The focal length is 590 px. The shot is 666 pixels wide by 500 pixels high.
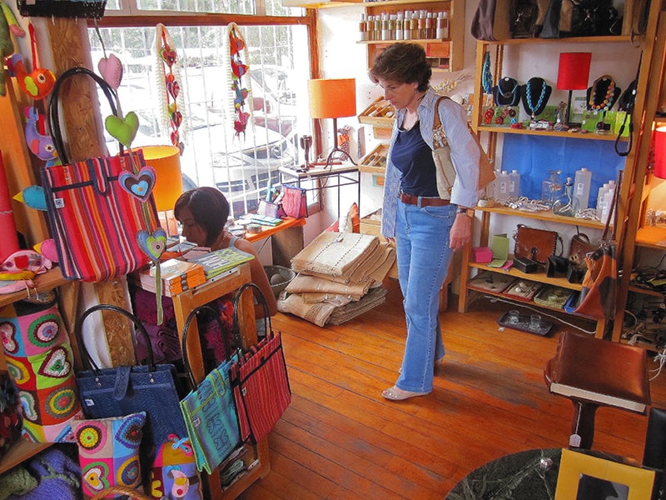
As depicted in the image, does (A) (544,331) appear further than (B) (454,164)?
Yes

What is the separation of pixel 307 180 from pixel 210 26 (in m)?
1.28

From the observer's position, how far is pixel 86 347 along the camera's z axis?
1944 mm

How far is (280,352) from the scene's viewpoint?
7.13 ft

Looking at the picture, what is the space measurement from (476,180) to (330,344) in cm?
143

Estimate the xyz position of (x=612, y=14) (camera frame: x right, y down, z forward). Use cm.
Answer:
(136, -115, 288)

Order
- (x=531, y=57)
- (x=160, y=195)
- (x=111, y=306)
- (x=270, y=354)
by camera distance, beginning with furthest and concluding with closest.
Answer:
(x=531, y=57) > (x=160, y=195) > (x=270, y=354) > (x=111, y=306)

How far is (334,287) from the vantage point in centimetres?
368

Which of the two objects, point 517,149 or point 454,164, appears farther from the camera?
point 517,149

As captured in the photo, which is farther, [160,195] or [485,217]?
[485,217]

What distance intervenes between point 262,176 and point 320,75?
885 millimetres

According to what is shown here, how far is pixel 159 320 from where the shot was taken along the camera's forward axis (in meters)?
1.85

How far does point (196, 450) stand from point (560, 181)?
8.61ft

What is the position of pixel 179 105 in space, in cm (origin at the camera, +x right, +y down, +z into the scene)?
(-85, -80, 325)

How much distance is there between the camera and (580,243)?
3332 millimetres

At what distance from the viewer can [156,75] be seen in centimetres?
314

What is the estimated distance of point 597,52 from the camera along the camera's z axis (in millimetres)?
3189

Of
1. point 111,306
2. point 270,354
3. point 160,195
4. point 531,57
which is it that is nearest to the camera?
point 111,306

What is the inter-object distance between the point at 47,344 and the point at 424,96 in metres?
1.67

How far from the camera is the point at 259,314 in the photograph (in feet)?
8.99

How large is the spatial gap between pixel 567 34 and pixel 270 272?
240cm

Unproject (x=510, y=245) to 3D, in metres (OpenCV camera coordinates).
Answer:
(1.14, -0.03, 3.79)

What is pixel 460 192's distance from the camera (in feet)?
7.79
